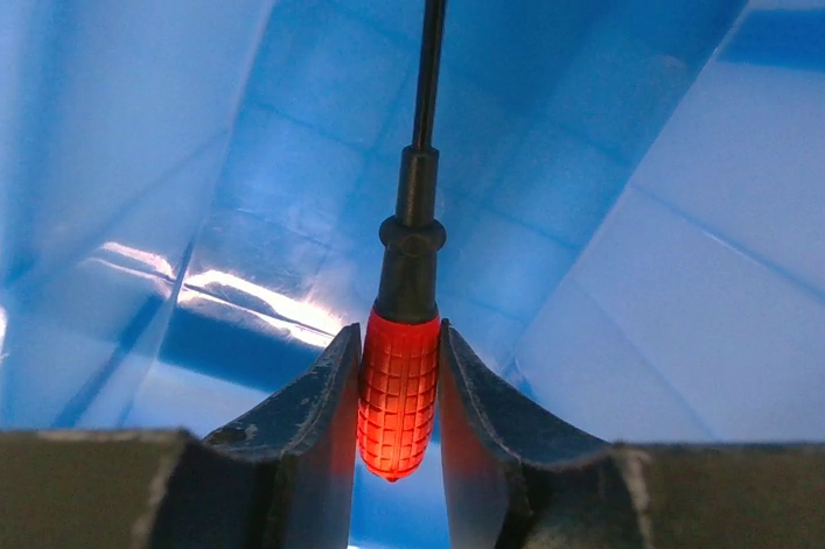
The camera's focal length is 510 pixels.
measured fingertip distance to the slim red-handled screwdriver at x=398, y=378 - 25 mm
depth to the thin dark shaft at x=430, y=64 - 106 mm
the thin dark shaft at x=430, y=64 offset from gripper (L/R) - right 7 mm
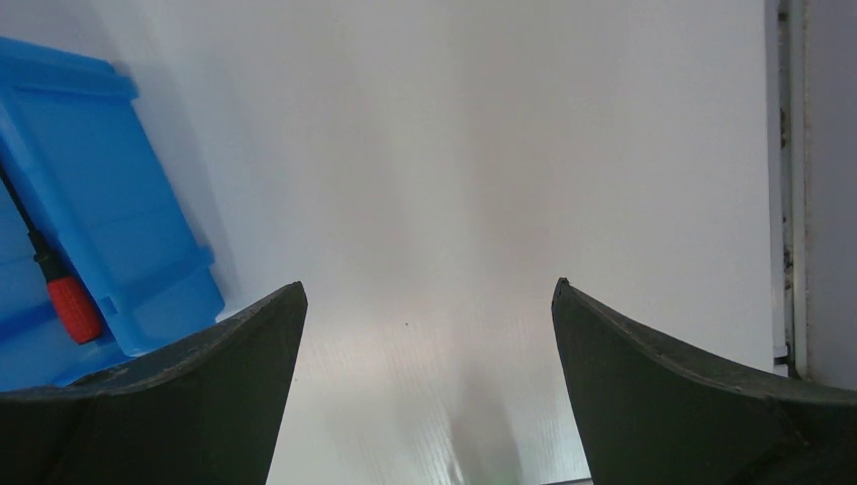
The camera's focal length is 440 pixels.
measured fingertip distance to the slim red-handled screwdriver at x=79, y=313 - 360 mm
